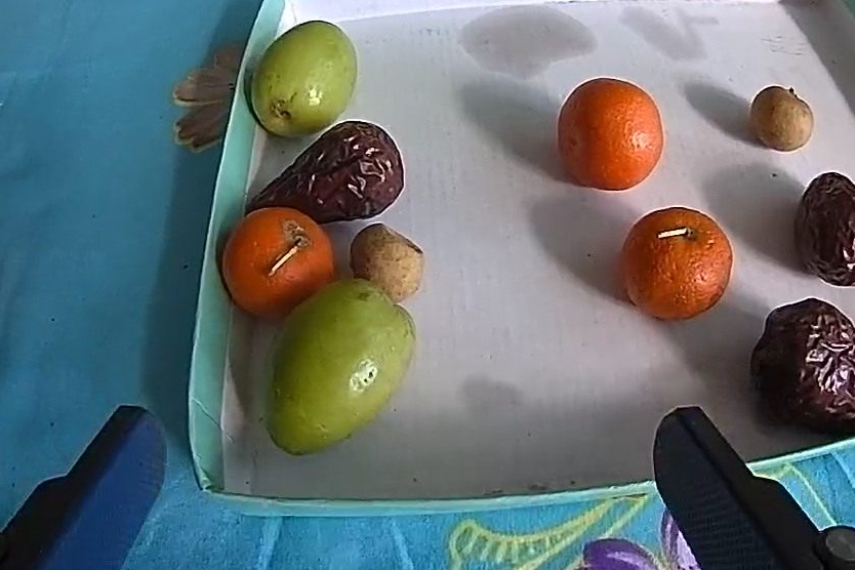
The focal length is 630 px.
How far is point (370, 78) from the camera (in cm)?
26.6
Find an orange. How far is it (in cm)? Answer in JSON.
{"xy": [610, 128], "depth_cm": 19.5}
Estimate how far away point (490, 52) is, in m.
0.266
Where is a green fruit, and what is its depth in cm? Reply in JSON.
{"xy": [342, 355], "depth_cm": 16.3}
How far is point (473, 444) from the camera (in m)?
0.179
